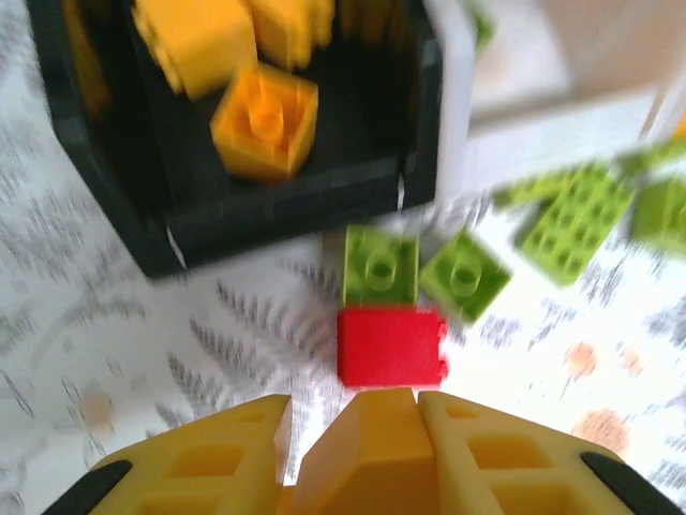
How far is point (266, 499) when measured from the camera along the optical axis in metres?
0.066

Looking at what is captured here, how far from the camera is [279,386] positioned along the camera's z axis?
0.187 m

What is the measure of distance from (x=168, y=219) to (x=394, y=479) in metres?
0.117

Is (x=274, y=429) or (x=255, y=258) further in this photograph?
(x=255, y=258)

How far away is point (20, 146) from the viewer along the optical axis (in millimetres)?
191

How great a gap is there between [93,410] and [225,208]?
10.8cm

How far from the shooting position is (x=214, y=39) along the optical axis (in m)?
0.175

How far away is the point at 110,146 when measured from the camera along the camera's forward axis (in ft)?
0.428

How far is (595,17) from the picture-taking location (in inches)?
8.03

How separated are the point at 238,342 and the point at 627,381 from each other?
19.1 centimetres

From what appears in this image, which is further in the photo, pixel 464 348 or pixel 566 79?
pixel 566 79

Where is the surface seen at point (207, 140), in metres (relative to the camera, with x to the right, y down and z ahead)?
(-0.066, -0.056, 0.198)

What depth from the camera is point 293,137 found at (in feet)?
0.545

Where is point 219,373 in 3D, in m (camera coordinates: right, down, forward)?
(-0.057, 0.051, 0.185)

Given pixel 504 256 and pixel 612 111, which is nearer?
pixel 612 111

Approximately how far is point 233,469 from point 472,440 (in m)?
0.039

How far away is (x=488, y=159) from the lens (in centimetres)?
17.1

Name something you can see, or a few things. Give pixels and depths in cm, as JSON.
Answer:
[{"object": "orange-yellow lego", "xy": [359, 456], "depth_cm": 7.0}, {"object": "black container", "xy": [280, 209], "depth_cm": 15.9}, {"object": "red lego", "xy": [391, 346], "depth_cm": 16.4}]
